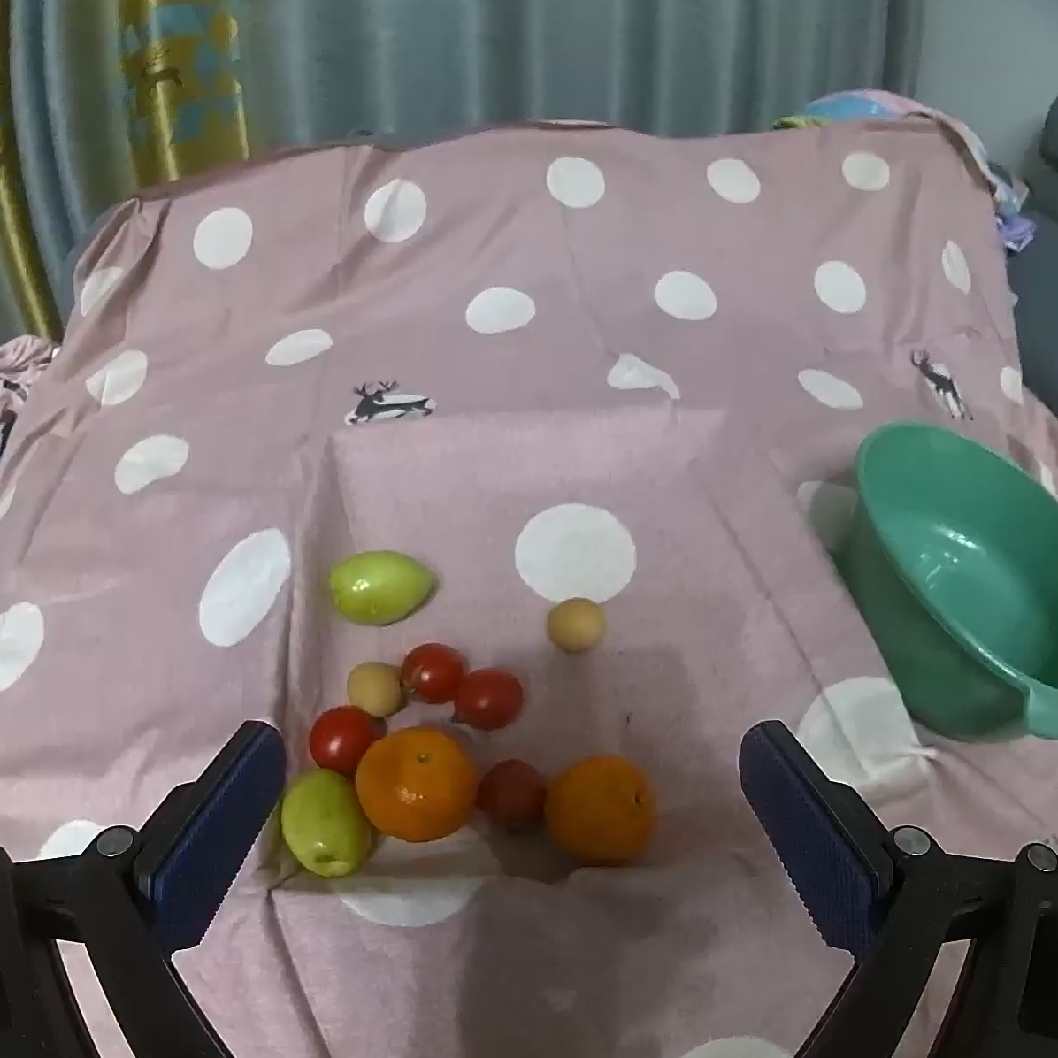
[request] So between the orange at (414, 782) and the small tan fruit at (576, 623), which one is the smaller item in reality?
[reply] the small tan fruit
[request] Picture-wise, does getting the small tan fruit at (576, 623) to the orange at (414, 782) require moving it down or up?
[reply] down
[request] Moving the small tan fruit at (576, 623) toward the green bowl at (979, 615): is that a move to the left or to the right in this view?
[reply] right
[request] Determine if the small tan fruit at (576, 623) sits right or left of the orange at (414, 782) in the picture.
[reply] right
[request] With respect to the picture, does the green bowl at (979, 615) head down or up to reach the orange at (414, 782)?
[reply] down
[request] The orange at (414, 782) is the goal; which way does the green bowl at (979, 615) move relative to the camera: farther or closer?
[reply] closer
